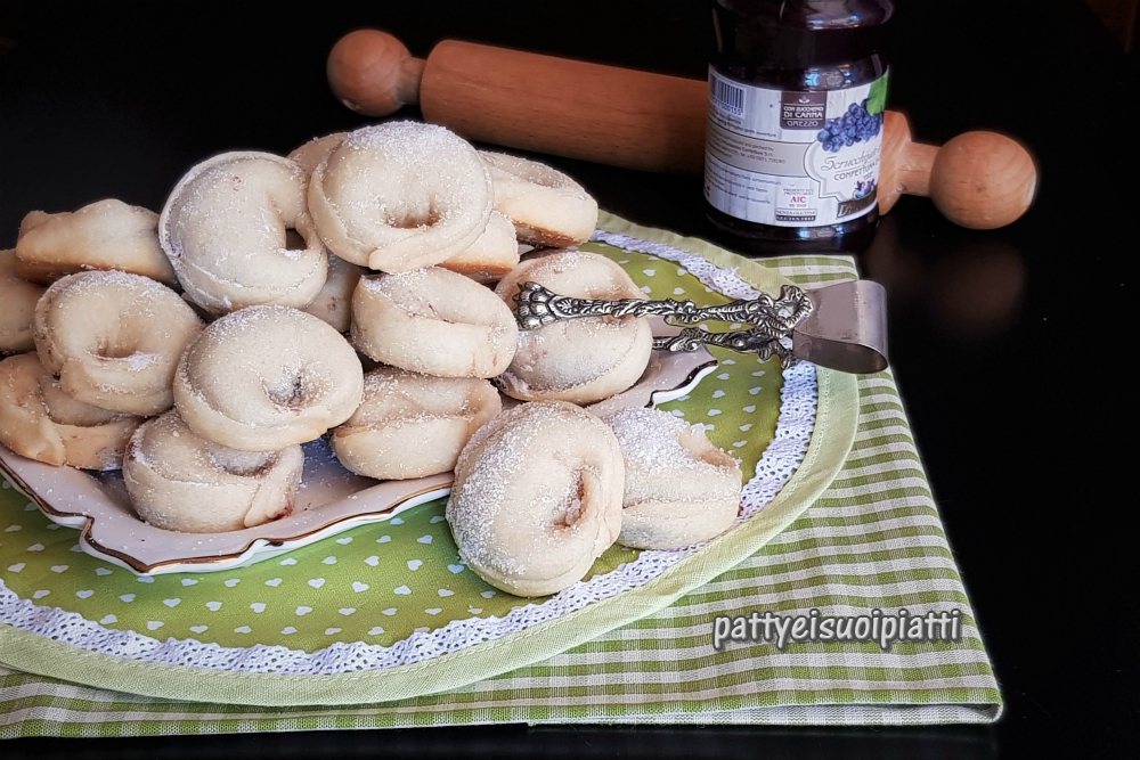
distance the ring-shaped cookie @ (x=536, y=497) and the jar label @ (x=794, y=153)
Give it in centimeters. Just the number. 22.4
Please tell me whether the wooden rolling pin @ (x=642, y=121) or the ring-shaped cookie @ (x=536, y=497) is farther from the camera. wooden rolling pin
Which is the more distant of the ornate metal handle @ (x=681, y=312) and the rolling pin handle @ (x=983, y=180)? rolling pin handle
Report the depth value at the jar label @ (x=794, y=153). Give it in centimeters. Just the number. 70.2
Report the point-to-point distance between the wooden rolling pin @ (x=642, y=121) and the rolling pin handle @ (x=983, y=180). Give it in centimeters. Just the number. 15.4
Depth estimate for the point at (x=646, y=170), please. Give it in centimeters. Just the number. 81.6
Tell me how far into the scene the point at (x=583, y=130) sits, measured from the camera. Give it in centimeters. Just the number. 80.8
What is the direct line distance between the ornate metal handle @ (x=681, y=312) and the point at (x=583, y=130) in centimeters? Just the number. 20.8
